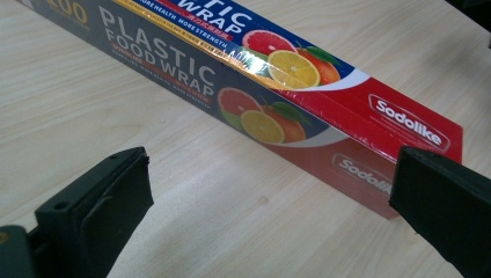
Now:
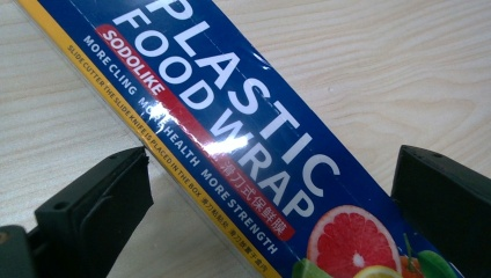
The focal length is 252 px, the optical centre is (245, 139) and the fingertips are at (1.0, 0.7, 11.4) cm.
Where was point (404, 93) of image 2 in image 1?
[302, 23]
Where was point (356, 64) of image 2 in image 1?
[265, 13]
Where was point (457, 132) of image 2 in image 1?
[343, 39]
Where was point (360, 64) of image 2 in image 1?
[268, 12]
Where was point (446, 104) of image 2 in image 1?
[331, 26]
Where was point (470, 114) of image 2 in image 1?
[348, 29]
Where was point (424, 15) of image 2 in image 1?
out of view
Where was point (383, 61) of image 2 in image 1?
[282, 10]
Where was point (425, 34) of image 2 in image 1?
out of view
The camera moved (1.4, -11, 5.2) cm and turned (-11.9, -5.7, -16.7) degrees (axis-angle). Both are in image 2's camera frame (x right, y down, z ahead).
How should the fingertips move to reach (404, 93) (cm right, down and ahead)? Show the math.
Match in image 1: (302, 23)
Lens distortion: small
Corrected for the turn = (302, 23) rotated by (11.9, 5.7, 16.7) degrees = (383, -23)
Shift in y = -23 - 93 = -116 px
Pixels from centre = -23 - 139 = -162 px
Depth = (focal length × move down - pixels from centre × move ahead) / shift = (252 × (-11) - (-162) × 5.2) / (-116) = (-2772 - (-842.4)) / (-116) = -1929.6 / (-116) = 16.6 cm
Right of the camera = (x - centre x) × depth / focal length = (404 - 245) × 16.6 / 252 = 10.5 cm
Down from the camera = (y - centre y) × depth / focal length = (93 - 139) × 16.6 / 252 = -3.0 cm
Offset = (right, down, depth) - fingertips = (10.5, -3.0, 16.6) - (1.0, 0.7, 11.4) = (9.5, -3.7, 5.2) cm
Would closing now pinch that exact spot? no
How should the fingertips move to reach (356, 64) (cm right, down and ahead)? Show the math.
Match in image 1: (265, 13)
Lens distortion: small
Corrected for the turn = (265, 13) rotated by (11.9, 5.7, 16.7) degrees = (345, -47)
Shift in y = -47 - 64 = -111 px
Pixels from centre = -47 - 139 = -186 px
Depth = (focal length × move down - pixels from centre × move ahead) / shift = (252 × (-11) - (-186) × 5.2) / (-111) = (-2772 - (-967.2)) / (-111) = -1804.8 / (-111) = 16.3 cm
Right of the camera = (x - centre x) × depth / focal length = (356 - 245) × 16.3 / 252 = 7.2 cm
Down from the camera = (y - centre y) × depth / focal length = (64 - 139) × 16.3 / 252 = -4.9 cm
Offset = (right, down, depth) - fingertips = (7.2, -4.9, 16.3) - (1.0, 0.7, 11.4) = (6.2, -5.6, 4.9) cm
Would closing now pinch that exact spot? no
